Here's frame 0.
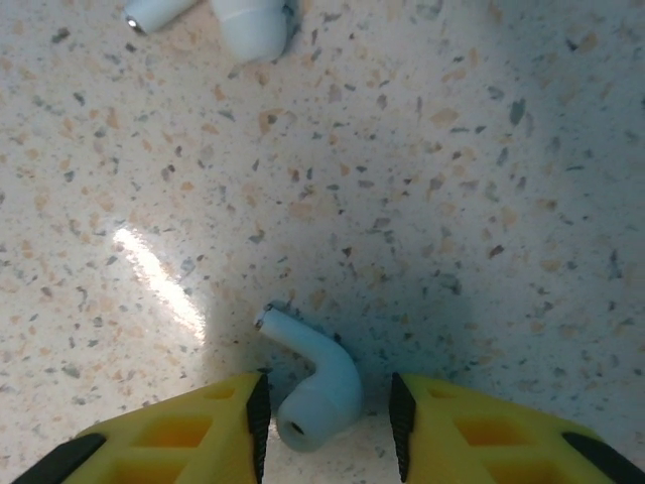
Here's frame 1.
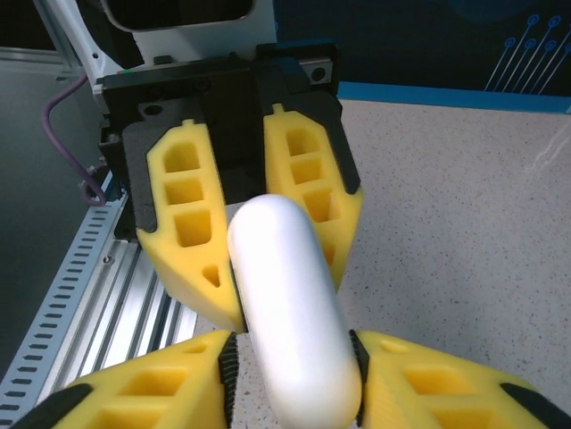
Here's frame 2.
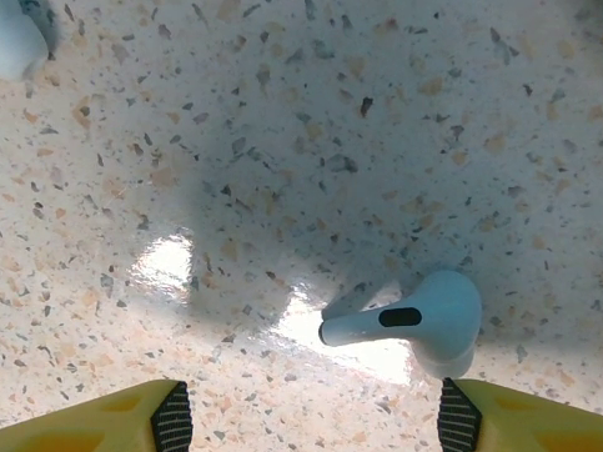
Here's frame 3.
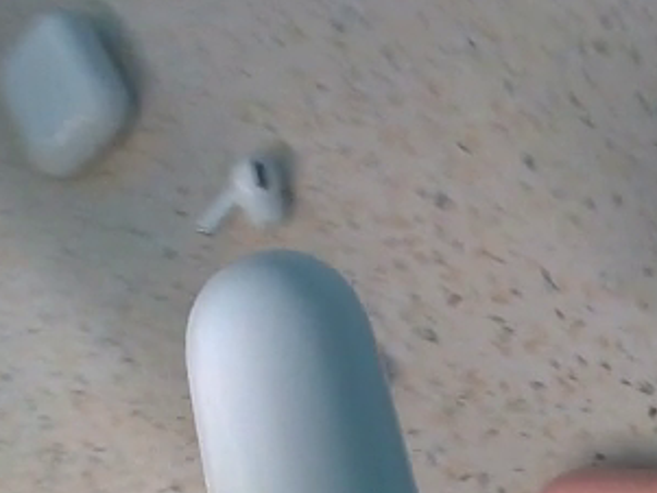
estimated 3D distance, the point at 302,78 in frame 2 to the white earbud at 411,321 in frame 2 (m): 0.05
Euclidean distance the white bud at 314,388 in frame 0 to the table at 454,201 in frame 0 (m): 0.05
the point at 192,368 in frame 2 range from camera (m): 0.12
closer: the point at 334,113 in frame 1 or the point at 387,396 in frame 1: point at 387,396 in frame 1
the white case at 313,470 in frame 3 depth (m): 0.08
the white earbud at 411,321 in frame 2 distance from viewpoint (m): 0.09
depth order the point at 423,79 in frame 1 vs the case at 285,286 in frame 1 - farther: point at 423,79 in frame 1
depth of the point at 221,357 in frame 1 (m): 0.08
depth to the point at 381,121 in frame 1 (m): 0.61
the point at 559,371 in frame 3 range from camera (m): 0.21
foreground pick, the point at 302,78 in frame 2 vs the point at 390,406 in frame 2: point at 302,78 in frame 2
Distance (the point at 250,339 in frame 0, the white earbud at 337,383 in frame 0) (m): 0.02
